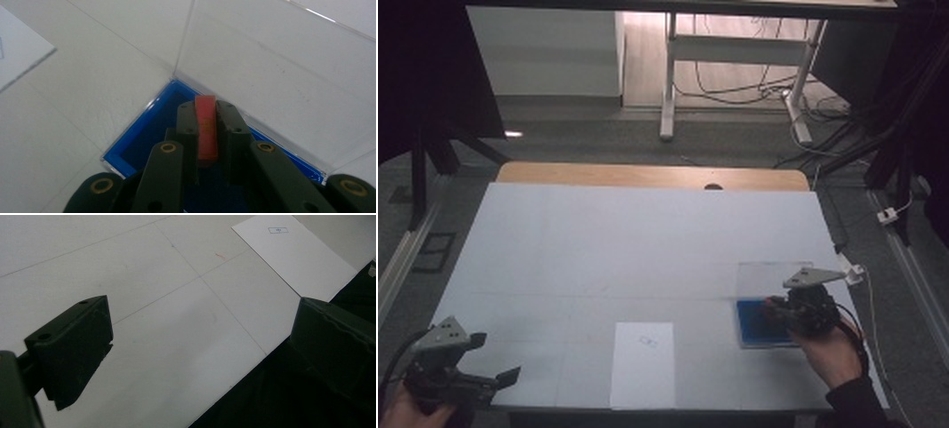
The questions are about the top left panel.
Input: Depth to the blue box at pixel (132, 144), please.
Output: 5.5in or so.
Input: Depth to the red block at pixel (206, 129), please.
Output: 3.8in or so.
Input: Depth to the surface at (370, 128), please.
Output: 6.5in or so.
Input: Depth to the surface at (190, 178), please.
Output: 3.1in or so.
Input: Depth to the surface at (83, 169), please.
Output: 5.8in or so.
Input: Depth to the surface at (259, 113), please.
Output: 6.7in or so.
